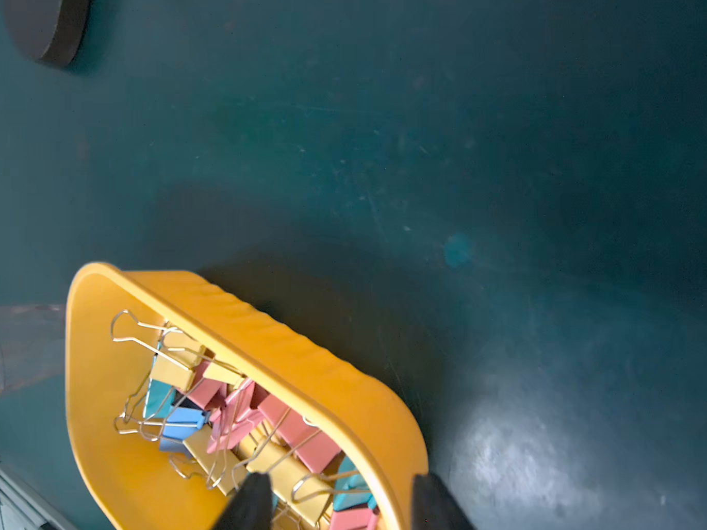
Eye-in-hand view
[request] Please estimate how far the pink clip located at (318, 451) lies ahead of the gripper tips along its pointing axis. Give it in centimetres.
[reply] approx. 7 cm
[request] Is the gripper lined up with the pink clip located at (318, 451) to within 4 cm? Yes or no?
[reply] no
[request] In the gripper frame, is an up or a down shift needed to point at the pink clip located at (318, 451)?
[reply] down
